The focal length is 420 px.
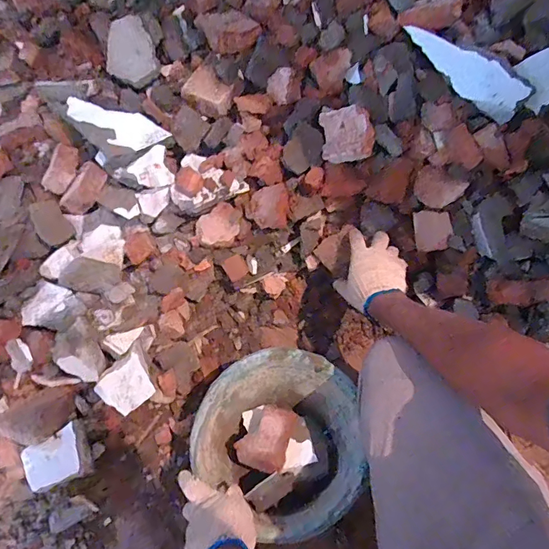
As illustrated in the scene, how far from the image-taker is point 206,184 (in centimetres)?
78.7

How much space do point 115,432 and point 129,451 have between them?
0.04 meters

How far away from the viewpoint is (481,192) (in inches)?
29.05

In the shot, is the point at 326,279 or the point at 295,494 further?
the point at 326,279

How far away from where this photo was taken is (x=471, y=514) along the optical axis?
1.461 feet

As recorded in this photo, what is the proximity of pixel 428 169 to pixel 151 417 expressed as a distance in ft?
2.20

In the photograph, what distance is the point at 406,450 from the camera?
50.3 centimetres

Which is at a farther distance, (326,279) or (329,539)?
(326,279)

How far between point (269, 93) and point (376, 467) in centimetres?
65.5

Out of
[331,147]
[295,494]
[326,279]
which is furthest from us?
[326,279]

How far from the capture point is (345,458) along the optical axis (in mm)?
658

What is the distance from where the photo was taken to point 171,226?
2.661ft

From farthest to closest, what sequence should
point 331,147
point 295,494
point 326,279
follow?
1. point 326,279
2. point 331,147
3. point 295,494

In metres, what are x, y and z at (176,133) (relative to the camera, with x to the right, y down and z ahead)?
(-0.185, -0.265, 0.793)

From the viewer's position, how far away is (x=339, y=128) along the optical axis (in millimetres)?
735

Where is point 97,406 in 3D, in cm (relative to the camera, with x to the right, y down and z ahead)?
(-31.2, 23.2, 74.3)

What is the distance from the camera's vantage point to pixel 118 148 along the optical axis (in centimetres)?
76.0

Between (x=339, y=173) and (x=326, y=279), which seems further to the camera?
(x=326, y=279)

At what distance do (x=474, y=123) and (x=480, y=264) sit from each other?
25.1 cm

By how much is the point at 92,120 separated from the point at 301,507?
0.74 m

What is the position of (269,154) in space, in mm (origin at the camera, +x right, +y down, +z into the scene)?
(-9, -216, 763)

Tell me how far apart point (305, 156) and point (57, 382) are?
58.3 centimetres

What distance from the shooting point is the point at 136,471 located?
746 millimetres
